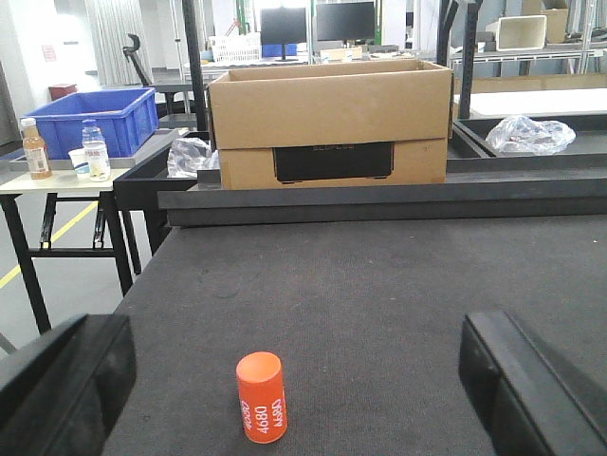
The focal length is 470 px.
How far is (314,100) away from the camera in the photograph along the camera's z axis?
2.923ft

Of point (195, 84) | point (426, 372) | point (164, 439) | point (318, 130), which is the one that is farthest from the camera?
point (195, 84)

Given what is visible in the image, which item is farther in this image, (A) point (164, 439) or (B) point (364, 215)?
(B) point (364, 215)

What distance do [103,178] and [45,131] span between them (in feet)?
1.00

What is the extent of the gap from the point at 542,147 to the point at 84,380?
1778 millimetres

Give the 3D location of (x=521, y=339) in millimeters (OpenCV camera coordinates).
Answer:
(45, 26, 94)

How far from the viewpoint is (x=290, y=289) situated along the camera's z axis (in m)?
0.73

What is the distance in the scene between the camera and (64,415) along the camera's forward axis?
0.252 feet

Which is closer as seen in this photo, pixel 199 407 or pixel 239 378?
pixel 239 378

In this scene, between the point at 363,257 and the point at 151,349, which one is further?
the point at 363,257

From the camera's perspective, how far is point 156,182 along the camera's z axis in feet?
4.47

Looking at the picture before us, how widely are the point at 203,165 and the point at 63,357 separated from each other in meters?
1.40

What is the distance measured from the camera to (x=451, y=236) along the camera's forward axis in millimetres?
872

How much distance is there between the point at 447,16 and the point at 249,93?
116.6cm

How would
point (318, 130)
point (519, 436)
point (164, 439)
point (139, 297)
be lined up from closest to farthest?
point (519, 436)
point (164, 439)
point (139, 297)
point (318, 130)

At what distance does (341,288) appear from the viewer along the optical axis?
72.7 cm

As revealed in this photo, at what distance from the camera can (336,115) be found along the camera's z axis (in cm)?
90.1

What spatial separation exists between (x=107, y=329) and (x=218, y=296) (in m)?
0.65

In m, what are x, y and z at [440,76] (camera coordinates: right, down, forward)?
(0.272, -0.244, 0.886)

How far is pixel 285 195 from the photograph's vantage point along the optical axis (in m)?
0.94

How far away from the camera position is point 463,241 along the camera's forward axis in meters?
0.85

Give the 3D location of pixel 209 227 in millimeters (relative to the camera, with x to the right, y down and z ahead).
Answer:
(-178, 43, 976)

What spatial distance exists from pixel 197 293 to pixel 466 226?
0.52 metres
